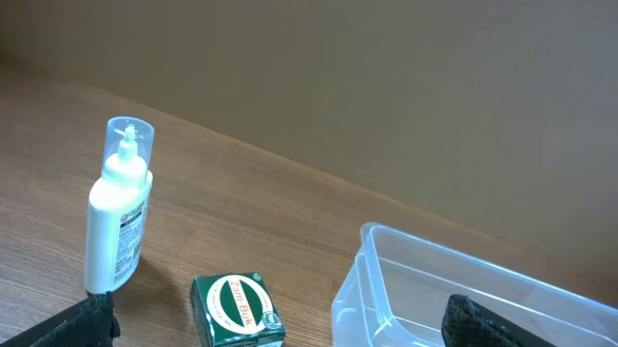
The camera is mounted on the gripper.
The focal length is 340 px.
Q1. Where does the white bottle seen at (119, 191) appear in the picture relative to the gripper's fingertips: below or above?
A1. In the picture, the white bottle seen at (119, 191) is above the gripper's fingertips.

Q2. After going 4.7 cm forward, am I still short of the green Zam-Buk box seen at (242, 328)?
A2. Yes

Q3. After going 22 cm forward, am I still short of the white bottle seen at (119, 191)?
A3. No

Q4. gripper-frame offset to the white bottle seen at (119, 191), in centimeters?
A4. The fingertips will meet the white bottle seen at (119, 191) after a gripper-frame move of 10.8 cm to the left, 2.9 cm down and 13.4 cm forward.

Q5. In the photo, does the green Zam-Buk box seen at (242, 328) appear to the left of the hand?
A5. Yes

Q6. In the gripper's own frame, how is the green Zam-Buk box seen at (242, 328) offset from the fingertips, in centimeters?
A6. The gripper should go 2.9 cm to the left, 13.5 cm down and 11.6 cm forward.

